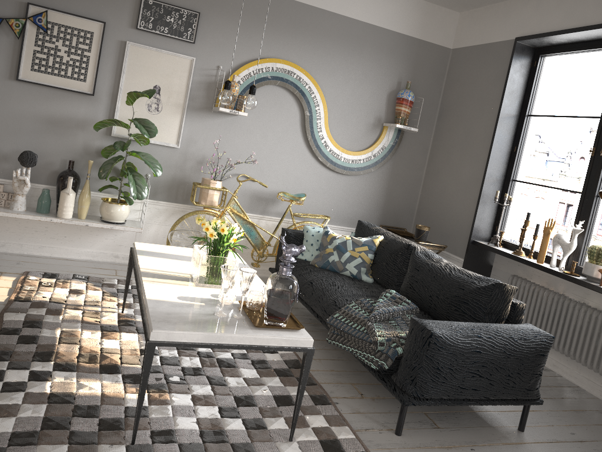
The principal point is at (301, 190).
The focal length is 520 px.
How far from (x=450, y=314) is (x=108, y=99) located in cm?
320

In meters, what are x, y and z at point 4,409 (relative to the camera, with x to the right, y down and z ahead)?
(-1.23, 0.91, 2.16)

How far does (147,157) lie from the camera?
14.2 feet

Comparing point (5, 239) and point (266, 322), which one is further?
point (5, 239)

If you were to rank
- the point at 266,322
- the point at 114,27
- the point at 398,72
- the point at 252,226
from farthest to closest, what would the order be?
the point at 398,72 → the point at 252,226 → the point at 114,27 → the point at 266,322

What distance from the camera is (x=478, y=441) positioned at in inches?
107

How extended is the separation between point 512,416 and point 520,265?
1.73m

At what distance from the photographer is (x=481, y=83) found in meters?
4.95

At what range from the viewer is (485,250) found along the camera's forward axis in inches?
188

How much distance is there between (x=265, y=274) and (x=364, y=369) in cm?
193

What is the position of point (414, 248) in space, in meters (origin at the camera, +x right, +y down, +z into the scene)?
(0.82, 0.42, 3.75)

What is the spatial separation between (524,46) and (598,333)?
245 cm

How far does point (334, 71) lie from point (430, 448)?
3.48 meters

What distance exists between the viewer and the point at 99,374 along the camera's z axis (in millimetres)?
2624

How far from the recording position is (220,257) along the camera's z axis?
2.73 meters

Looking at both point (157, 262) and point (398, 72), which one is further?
point (398, 72)

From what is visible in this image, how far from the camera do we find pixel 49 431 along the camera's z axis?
6.83 ft

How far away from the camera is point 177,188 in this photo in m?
4.70

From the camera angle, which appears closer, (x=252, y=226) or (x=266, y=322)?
(x=266, y=322)

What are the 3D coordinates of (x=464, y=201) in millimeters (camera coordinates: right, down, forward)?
(1548, 105, 4917)

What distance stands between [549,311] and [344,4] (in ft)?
10.7

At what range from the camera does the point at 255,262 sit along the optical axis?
16.6 feet

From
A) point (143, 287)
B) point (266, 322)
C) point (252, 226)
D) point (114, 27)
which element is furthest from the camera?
point (252, 226)
